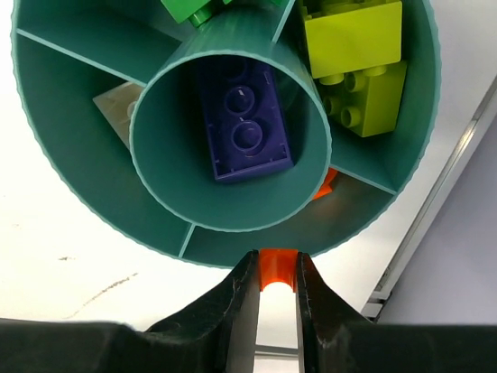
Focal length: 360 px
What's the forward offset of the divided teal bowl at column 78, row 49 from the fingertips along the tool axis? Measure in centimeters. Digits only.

3

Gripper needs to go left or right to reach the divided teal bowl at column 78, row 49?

left

